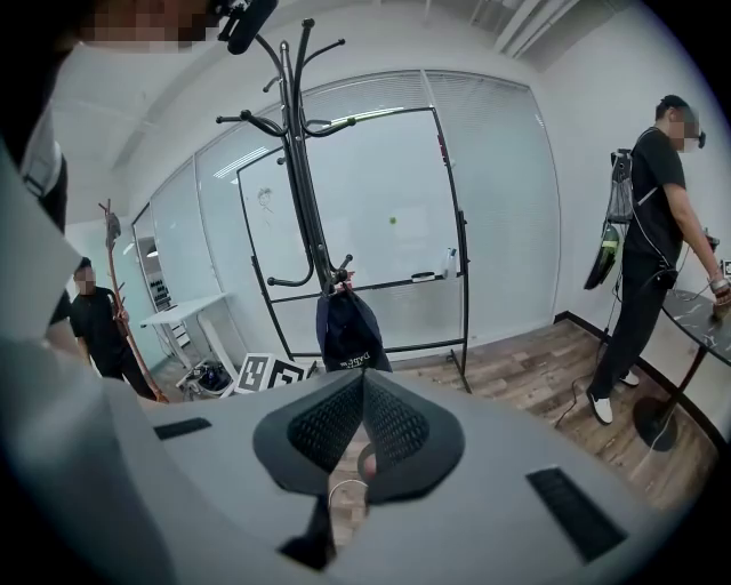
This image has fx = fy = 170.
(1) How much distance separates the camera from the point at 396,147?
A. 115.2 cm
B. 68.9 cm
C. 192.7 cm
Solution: B
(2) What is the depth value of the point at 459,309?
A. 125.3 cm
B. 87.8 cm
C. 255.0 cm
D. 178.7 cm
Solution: A
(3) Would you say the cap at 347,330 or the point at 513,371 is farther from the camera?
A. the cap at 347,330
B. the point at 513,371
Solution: B
